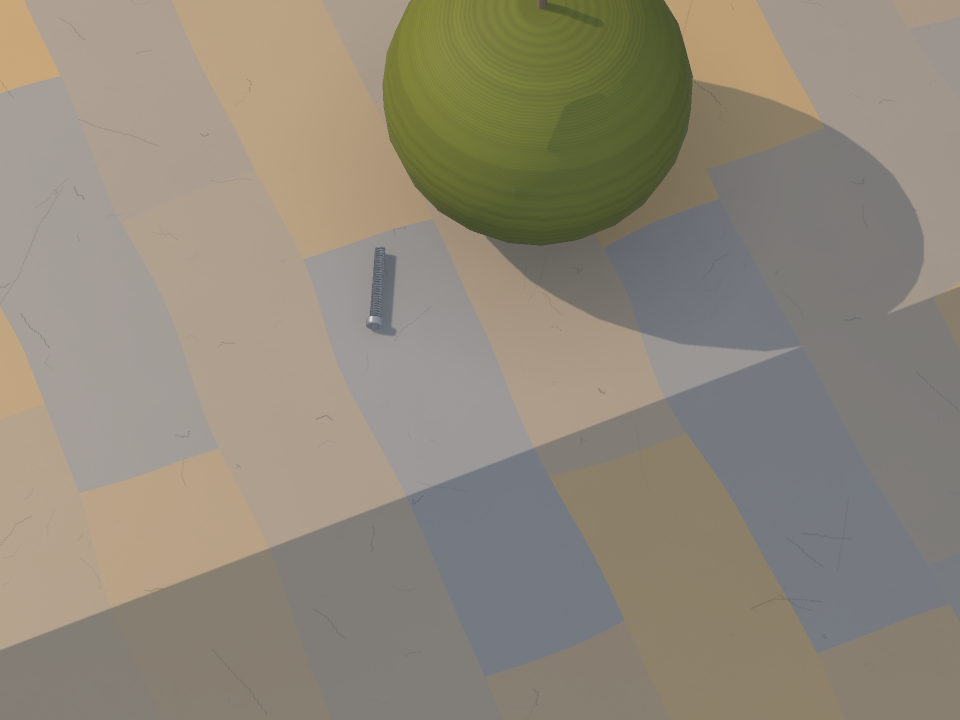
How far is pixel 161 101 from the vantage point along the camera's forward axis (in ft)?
2.24

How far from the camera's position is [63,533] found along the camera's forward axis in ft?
2.03

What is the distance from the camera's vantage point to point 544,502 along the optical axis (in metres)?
0.62

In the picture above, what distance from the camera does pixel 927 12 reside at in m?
0.70

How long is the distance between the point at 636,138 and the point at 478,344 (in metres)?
0.07

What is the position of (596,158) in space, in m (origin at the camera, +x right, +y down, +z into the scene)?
(0.030, -0.051, 0.607)

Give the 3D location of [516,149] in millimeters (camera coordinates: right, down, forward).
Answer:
(9, -53, 603)

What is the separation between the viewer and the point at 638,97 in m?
0.61

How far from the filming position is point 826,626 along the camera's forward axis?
1.996ft

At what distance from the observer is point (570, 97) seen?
600mm

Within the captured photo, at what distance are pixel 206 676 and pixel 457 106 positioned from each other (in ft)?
0.52

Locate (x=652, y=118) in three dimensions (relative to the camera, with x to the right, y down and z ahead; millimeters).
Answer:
(44, -62, 612)

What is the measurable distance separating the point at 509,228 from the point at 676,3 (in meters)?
0.12

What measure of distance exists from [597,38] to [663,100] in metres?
0.03

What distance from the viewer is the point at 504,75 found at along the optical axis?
0.60 m

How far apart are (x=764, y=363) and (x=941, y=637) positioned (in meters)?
0.09

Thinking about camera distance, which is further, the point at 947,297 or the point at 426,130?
the point at 947,297

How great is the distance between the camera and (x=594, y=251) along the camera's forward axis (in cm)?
66.1

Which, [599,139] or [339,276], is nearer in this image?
[599,139]

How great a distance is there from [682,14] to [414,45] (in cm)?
11.5

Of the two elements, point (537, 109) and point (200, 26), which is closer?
point (537, 109)
